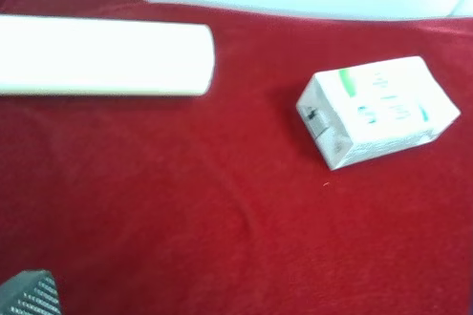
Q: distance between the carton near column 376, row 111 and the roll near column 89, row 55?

Looks like 20.6 cm.

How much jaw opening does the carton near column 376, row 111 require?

7.3 cm

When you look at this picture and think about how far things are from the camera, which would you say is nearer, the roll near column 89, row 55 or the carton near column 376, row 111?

The roll is closest.

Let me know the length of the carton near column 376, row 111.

It comes to about 11.5 cm.

